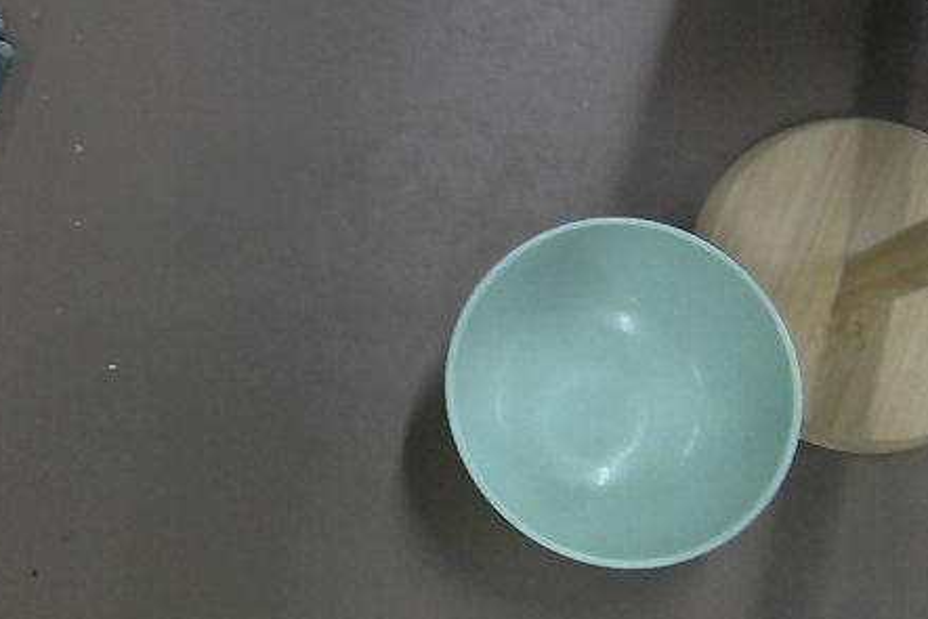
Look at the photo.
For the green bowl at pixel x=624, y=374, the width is 13 centimetres.
